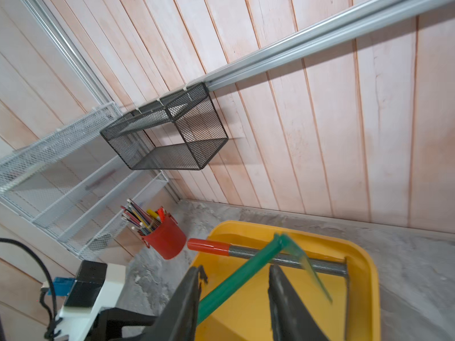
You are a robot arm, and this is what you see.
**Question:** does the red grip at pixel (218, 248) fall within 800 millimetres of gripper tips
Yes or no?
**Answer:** yes

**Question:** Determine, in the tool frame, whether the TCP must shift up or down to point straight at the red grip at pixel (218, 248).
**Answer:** down

